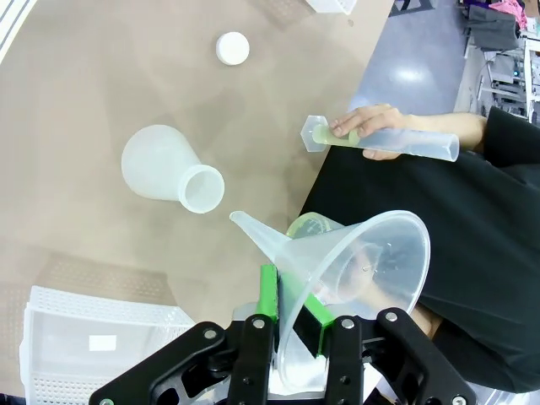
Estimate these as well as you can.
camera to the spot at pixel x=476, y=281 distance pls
38.8 centimeters
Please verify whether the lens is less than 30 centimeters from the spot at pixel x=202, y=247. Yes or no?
no
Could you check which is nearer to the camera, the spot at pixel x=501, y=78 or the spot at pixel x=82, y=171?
the spot at pixel x=82, y=171
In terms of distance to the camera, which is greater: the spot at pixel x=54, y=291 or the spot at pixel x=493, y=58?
the spot at pixel x=493, y=58
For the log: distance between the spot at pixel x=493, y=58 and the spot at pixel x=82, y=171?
605.8 centimeters
